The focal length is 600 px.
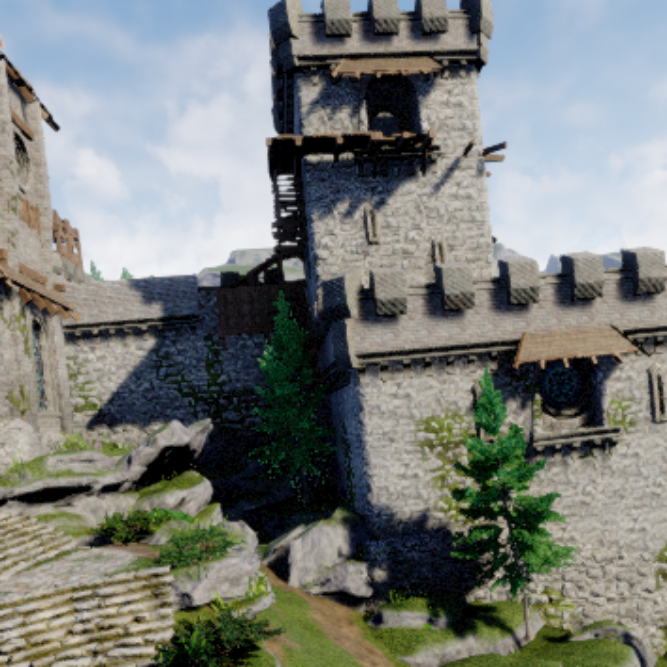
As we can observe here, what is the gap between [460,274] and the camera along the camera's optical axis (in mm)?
26657

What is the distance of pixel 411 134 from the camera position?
105 feet

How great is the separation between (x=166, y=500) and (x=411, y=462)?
10.7 metres

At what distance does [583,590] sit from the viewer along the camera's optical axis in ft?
83.4

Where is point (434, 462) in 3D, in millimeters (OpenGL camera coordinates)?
(4573, -5894, -26340)

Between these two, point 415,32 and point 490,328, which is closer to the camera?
point 490,328

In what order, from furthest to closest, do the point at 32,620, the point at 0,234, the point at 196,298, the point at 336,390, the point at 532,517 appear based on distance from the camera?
1. the point at 196,298
2. the point at 336,390
3. the point at 0,234
4. the point at 532,517
5. the point at 32,620

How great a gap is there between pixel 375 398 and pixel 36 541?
46.8ft

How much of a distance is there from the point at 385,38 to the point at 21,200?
20.0m

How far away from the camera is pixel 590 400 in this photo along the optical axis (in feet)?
91.9

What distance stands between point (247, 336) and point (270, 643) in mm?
24965

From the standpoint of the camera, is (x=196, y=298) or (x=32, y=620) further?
(x=196, y=298)

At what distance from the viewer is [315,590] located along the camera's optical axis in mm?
23944

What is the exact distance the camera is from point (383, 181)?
33.6m

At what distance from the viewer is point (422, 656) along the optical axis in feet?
68.2

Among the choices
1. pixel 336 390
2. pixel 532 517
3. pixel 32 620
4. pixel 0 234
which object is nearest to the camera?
pixel 32 620

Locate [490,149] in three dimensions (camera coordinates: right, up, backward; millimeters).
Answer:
(8564, 9581, -33994)

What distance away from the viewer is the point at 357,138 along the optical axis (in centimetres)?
3203

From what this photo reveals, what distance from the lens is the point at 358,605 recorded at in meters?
23.9

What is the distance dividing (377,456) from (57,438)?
13.6 metres

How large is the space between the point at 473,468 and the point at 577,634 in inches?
301

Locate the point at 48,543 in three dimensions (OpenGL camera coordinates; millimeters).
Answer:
(-9161, -6841, -18949)

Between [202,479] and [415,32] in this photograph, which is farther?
[415,32]
